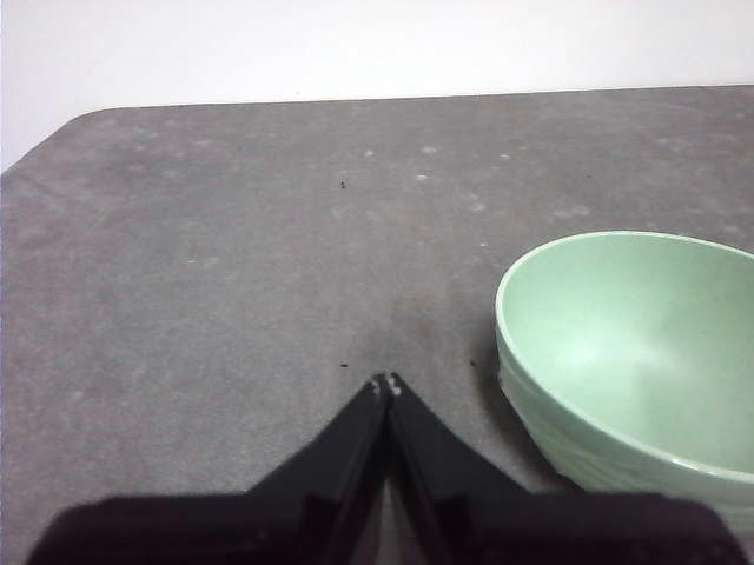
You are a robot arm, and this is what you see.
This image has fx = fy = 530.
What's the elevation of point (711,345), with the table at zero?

1.2 inches

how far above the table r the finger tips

4.6 inches

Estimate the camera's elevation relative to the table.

8.4 inches

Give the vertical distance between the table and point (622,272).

2.2 inches

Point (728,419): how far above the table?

0.6 inches

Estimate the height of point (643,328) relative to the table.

1.1 inches

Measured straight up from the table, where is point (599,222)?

0.0 inches

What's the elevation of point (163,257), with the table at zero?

0.0 inches

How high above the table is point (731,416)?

0.6 inches

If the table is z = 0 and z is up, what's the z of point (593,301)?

1.6 inches

